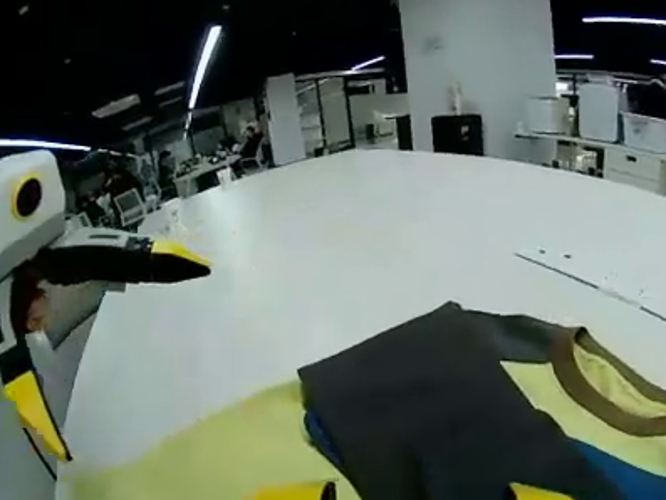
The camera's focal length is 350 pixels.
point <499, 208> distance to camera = 57.2 centimeters
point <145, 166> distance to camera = 491.8 centimeters
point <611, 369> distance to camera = 18.3 centimeters
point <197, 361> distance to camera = 32.0 centimeters
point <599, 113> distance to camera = 164.5 centimeters
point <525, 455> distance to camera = 14.7 centimeters
